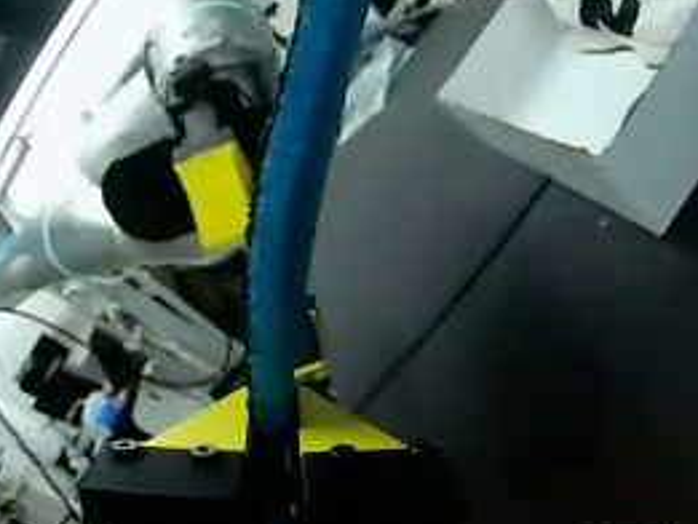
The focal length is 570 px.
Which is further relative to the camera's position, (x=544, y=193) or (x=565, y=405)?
(x=544, y=193)

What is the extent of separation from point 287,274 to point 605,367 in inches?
14.82

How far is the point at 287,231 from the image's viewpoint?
0.270 ft

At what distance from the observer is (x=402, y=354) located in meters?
0.646

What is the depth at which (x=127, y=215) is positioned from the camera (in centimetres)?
31.4

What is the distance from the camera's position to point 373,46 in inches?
59.03

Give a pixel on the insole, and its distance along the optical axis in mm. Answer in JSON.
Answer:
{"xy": [327, 44], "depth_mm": 71}

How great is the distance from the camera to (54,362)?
4.406 m

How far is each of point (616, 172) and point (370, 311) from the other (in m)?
0.454

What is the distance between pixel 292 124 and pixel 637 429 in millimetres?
357

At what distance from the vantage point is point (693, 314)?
1.124 feet

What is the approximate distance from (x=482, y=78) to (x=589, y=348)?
40.0 cm

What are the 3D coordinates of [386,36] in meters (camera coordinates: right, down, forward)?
(0.112, -0.611, 1.460)

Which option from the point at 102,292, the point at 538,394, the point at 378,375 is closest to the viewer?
the point at 538,394

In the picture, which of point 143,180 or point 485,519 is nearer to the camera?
point 143,180

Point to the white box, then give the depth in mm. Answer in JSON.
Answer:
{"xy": [621, 65], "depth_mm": 547}

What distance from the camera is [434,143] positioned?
0.904 meters

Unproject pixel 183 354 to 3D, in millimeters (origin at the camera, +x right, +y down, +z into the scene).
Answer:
(-680, 395, 2276)

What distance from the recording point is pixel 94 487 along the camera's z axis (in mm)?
73
